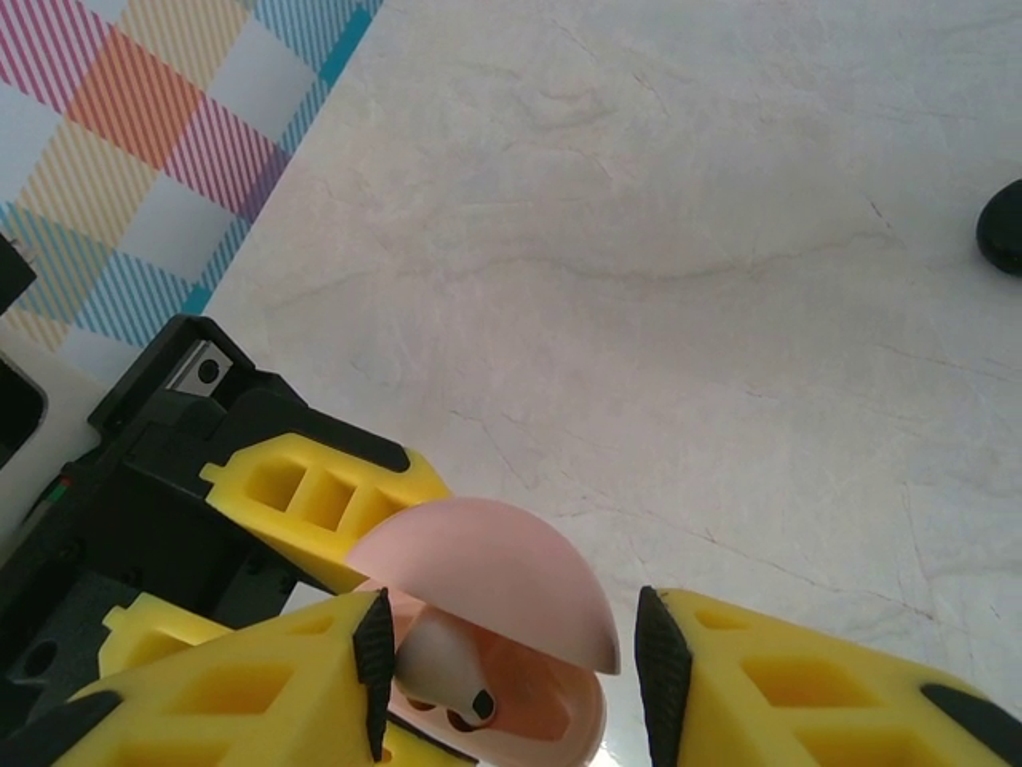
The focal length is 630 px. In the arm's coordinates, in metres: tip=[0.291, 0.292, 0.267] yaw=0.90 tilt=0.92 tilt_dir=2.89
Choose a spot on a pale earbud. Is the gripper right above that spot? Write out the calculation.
Pale earbud: at (438, 671)
Spot straight below the gripper: (513, 622)
Offset right in the picture: about -0.010 m
Offset up in the picture: about -0.007 m
Picture right, in the arm's axes = (cos(yaw), sin(yaw)) = (cos(0.90), sin(0.90)) = (0.622, 0.783)
Picture up, in the arm's axes = (-sin(yaw), cos(yaw)) = (-0.783, 0.622)
Move = offset right * picture right + offset up * picture up = -0.010 * (0.622, 0.783) + (-0.007) * (-0.783, 0.622) = (-0.001, -0.012) m
Goal = tip + move = (0.291, 0.292) + (-0.001, -0.012) = (0.290, 0.280) m
Length of the move = sqrt((-0.001)^2 + (-0.012)^2) = 0.012 m
Lined up (within 0.02 m)? 0.012 < 0.02, so yes
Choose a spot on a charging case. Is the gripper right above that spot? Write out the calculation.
Charging case: at (481, 560)
Spot straight below the gripper: (513, 622)
Offset right in the picture: about -0.002 m
Offset up in the picture: about 0.009 m
Picture right, in the arm's axes = (cos(yaw), sin(yaw)) = (cos(0.90), sin(0.90)) = (0.622, 0.783)
Picture up, in the arm's axes = (-sin(yaw), cos(yaw)) = (-0.783, 0.622)
Move = offset right * picture right + offset up * picture up = -0.002 * (0.622, 0.783) + 0.009 * (-0.783, 0.622) = (-0.008, 0.004) m
Goal = tip + move = (0.291, 0.292) + (-0.008, 0.004) = (0.283, 0.296) m
Length of the move = sqrt((-0.008)^2 + 0.004^2) = 0.009 m
Lined up (within 0.02 m)? 0.009 < 0.02, so yes
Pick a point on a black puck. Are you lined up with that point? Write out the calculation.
Black puck: at (998, 230)
Spot straight below the gripper: (513, 622)
Offset right in the picture: about 0.128 m
Offset up in the picture: about 0.163 m
Picture right, in the arm's axes = (cos(yaw), sin(yaw)) = (cos(0.90), sin(0.90)) = (0.622, 0.783)
Picture up, in the arm's axes = (-sin(yaw), cos(yaw)) = (-0.783, 0.622)
Move = offset right * picture right + offset up * picture up = 0.128 * (0.622, 0.783) + 0.163 * (-0.783, 0.622) = (-0.048, 0.202) m
Goal = tip + move = (0.291, 0.292) + (-0.048, 0.202) = (0.243, 0.494) m
Length of the move = sqrt((-0.048)^2 + 0.202^2) = 0.208 m
Lined up (within 0.02 m)? 0.208 >= 0.02, so no
